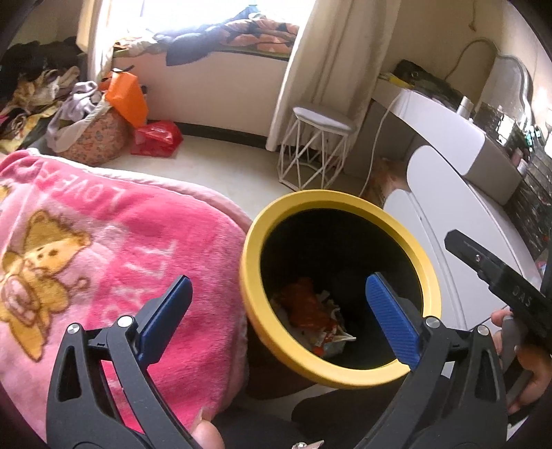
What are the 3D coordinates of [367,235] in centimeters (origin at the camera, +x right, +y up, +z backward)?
(15.0, -2.5, -32.6)

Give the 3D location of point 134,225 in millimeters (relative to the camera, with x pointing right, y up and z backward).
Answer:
(-176, -6, -221)

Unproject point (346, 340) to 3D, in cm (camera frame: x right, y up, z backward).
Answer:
(11.8, -20.4, -30.4)

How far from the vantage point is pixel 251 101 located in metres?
1.205

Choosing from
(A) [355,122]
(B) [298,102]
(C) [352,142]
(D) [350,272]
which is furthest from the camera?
(C) [352,142]

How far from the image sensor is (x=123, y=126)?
3.344 ft

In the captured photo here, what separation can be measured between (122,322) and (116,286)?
0.150 metres

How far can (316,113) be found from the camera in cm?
91.8

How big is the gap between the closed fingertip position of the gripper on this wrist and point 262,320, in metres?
0.058

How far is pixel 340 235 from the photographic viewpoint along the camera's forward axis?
0.341m

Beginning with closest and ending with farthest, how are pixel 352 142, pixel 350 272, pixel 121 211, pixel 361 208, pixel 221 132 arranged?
pixel 121 211, pixel 361 208, pixel 350 272, pixel 352 142, pixel 221 132

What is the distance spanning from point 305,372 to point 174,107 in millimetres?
1613

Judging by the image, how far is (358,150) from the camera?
4.153 feet

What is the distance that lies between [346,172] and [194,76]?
4.043ft

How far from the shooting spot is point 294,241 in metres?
0.319

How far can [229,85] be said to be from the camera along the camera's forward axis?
44.49 inches

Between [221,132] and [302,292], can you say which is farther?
[221,132]

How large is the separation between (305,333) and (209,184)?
93.9cm

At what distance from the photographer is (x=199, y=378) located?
0.141 meters

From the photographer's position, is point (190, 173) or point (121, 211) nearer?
point (121, 211)

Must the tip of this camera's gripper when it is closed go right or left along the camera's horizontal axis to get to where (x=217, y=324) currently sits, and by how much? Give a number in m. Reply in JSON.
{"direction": "left", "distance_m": 0.059}

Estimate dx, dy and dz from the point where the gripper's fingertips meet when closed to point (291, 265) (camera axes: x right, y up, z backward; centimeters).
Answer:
(2.7, -4.4, -23.9)

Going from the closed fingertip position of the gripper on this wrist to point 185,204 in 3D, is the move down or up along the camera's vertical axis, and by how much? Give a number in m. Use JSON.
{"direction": "up", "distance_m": 0.055}

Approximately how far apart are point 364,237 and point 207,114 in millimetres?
1362

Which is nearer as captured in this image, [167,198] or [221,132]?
[167,198]

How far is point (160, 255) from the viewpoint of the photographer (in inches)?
8.17

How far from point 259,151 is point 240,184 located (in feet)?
1.298
